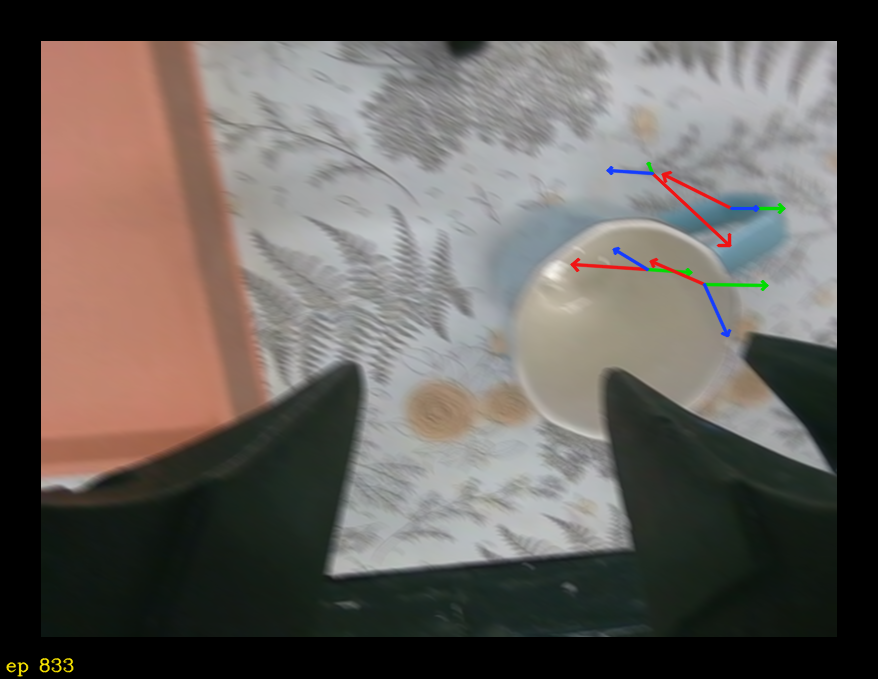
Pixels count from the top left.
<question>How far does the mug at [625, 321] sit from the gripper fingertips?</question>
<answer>Roughly 98 mm.</answer>
